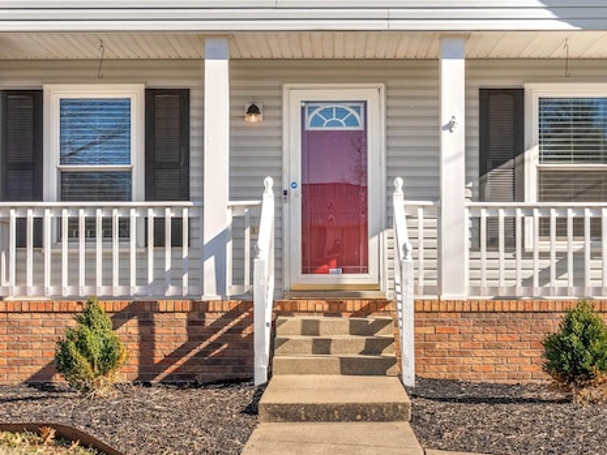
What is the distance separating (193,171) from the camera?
10028 mm

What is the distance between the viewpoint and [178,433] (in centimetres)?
642

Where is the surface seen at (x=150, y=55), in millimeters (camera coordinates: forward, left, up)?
(9639, 1598, 1805)

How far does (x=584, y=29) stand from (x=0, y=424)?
19.9 feet

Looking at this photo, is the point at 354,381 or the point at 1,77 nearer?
the point at 354,381

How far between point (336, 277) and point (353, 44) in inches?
99.5

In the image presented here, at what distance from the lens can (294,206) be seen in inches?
394

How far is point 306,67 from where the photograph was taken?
1001 cm

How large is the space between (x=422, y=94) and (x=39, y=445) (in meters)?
5.63

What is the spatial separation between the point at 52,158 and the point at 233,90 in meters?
2.07

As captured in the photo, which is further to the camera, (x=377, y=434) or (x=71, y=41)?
(x=71, y=41)

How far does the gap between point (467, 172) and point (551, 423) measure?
12.6ft

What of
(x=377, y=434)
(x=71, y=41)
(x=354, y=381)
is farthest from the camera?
(x=71, y=41)

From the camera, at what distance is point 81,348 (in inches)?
300

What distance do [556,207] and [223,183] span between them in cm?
325

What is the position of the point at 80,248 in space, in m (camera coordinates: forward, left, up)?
(8.72, 2.11, -0.20)

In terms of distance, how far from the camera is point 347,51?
948 centimetres

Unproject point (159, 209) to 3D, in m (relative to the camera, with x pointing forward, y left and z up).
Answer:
(9.28, 1.45, 0.18)

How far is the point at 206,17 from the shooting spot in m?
8.62

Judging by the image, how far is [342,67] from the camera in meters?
9.98

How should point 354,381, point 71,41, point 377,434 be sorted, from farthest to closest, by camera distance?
point 71,41
point 354,381
point 377,434

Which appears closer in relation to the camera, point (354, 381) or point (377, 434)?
point (377, 434)

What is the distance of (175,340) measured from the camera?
8.65 m
